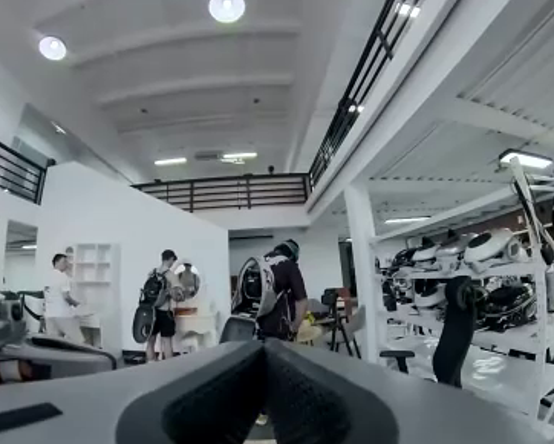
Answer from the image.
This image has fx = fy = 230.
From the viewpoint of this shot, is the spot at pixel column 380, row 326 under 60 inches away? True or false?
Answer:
false
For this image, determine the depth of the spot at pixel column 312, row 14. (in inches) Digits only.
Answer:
143.5
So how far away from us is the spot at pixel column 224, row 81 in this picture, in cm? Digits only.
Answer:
539.9
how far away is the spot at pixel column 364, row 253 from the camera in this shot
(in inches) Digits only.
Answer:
109.0
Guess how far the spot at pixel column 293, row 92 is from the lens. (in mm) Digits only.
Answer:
5936
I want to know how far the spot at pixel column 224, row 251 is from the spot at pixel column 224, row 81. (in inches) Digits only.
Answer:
176.6
